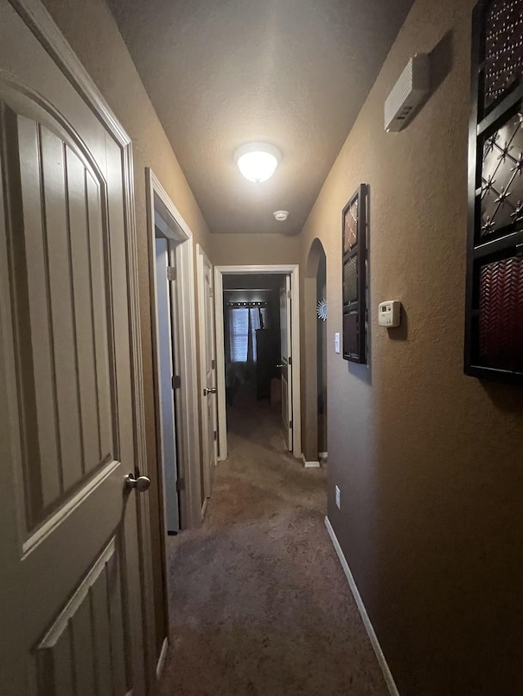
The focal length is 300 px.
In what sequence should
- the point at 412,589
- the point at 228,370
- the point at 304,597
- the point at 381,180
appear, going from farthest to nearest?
the point at 228,370 → the point at 304,597 → the point at 381,180 → the point at 412,589

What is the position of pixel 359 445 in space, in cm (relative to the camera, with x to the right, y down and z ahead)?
(49, 49, 148)

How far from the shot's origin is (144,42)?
103 centimetres

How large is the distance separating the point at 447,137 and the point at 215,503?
263cm

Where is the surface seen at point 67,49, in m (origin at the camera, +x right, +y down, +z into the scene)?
(-0.45, -0.69, 0.69)

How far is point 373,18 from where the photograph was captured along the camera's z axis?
3.16ft

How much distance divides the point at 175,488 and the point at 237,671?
106 centimetres

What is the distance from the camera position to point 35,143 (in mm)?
593

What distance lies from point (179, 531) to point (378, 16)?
278 cm

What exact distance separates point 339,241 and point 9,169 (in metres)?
1.57

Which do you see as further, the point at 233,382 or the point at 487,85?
the point at 233,382

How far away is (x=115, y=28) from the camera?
96 cm

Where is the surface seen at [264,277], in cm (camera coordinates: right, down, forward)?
(4, -131, 557)

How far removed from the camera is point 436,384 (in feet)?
2.87

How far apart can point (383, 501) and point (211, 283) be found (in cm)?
234

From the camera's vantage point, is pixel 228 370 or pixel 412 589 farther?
pixel 228 370

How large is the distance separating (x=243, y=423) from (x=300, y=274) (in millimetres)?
2485

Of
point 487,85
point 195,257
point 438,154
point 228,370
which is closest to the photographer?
point 487,85

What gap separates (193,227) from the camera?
6.98ft

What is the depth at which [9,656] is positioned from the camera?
0.51 metres

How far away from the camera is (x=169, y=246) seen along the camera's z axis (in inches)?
77.5

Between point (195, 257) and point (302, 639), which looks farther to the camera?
point (195, 257)

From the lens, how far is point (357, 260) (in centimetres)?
139
